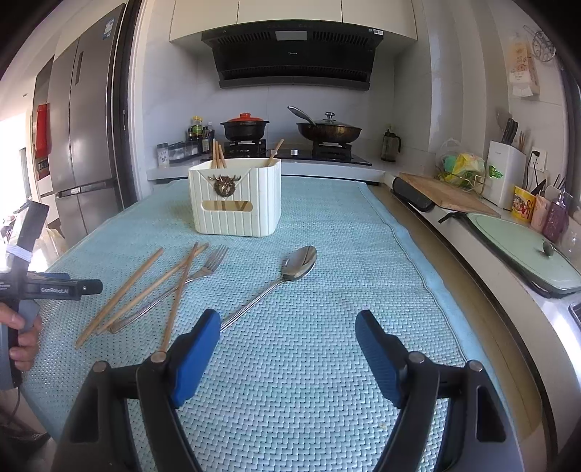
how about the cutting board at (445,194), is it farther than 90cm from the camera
no
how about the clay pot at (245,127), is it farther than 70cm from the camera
yes
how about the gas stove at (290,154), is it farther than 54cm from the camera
yes
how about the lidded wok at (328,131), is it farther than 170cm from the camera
no
